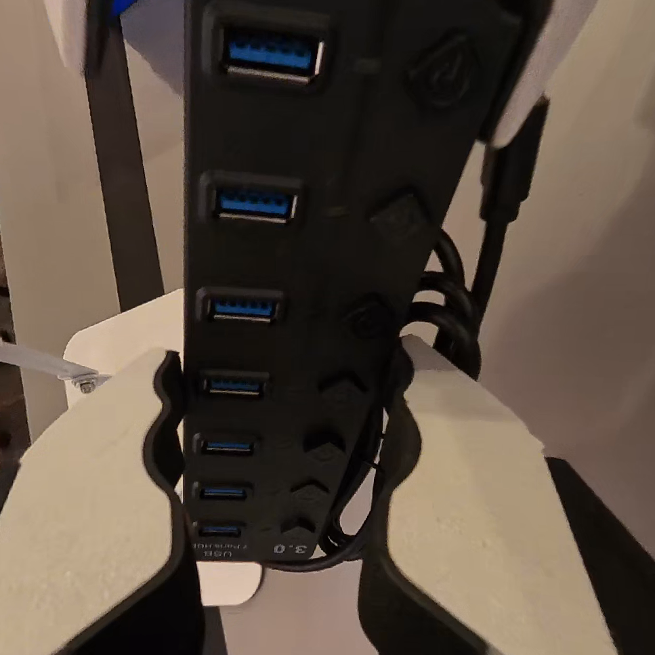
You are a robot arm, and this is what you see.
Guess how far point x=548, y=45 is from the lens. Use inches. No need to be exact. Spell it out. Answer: three inches
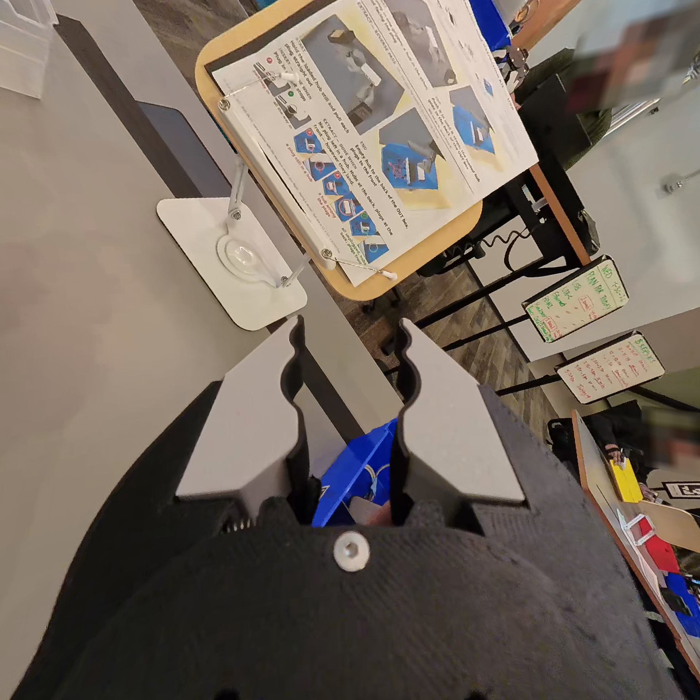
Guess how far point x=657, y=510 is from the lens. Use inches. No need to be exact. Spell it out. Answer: sixty-eight inches
